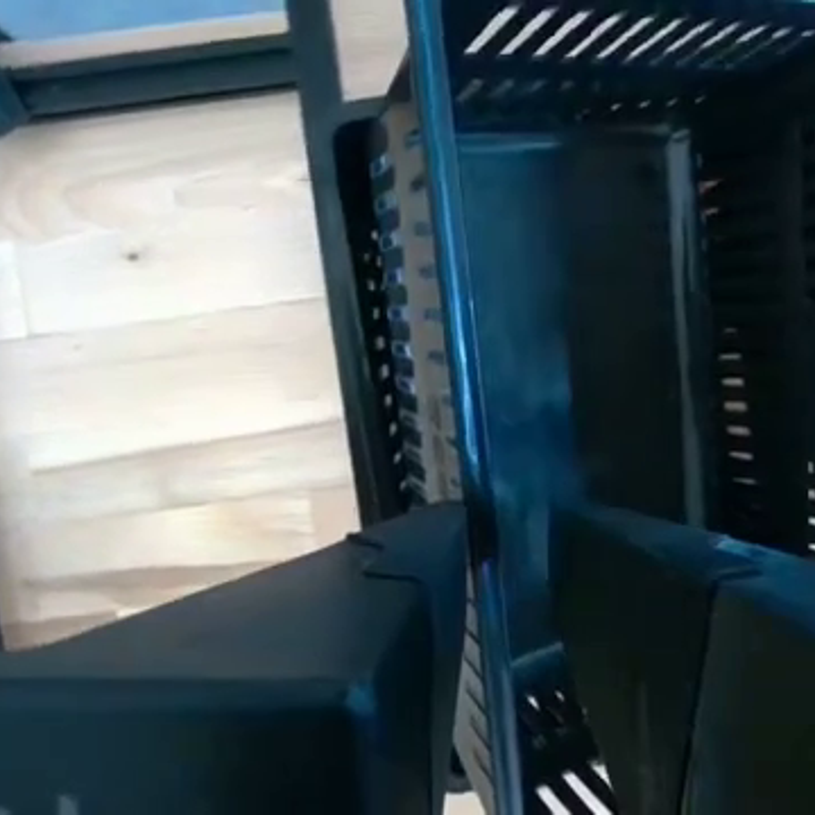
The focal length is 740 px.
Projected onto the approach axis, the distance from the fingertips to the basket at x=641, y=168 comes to 5 inches.
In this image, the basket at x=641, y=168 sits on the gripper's right.
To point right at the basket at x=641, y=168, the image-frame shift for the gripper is up.
